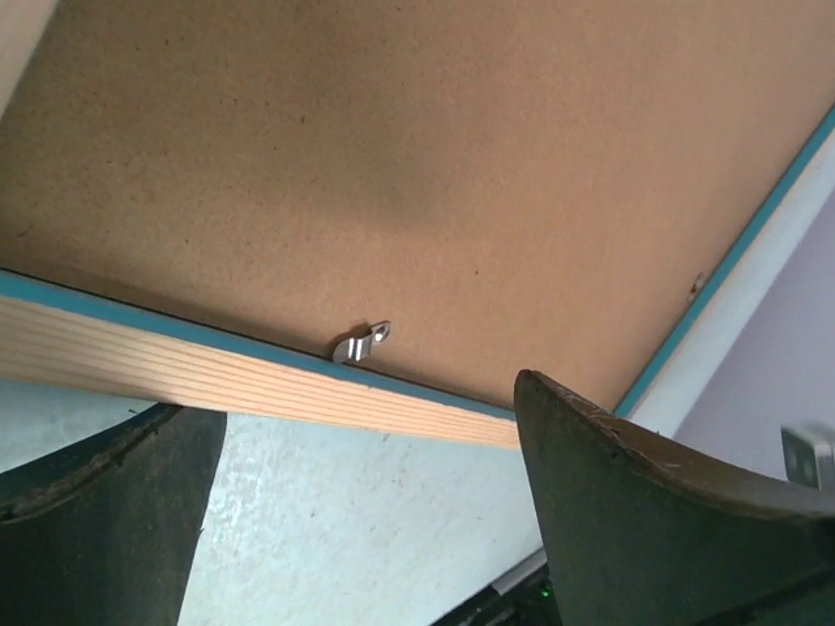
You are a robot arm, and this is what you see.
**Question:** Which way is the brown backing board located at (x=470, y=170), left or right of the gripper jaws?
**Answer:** Right.

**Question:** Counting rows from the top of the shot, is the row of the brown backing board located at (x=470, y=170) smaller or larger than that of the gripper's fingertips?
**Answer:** Smaller.

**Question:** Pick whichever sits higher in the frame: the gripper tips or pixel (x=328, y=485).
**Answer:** The gripper tips.

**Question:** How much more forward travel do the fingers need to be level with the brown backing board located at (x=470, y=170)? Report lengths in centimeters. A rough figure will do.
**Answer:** Approx. 5 centimeters.

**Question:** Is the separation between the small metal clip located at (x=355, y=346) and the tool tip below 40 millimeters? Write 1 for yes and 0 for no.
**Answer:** 1

